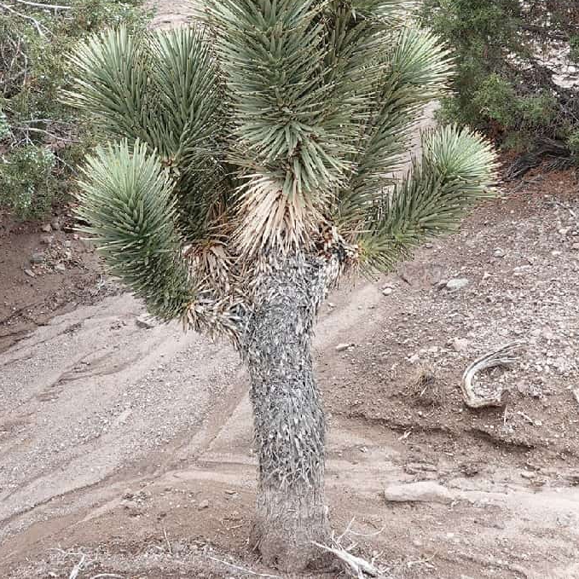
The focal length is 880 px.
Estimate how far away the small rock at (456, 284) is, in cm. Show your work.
Edges: (444, 286), (468, 282)
Real size ≈ 20.7 cm
Apparent size = √((468 - 444)² + (286 - 282)²) = 24 px
Distance from the camera = focal length · real size / apparent size = 880 · 20.7 / 24 = 759.0 cm
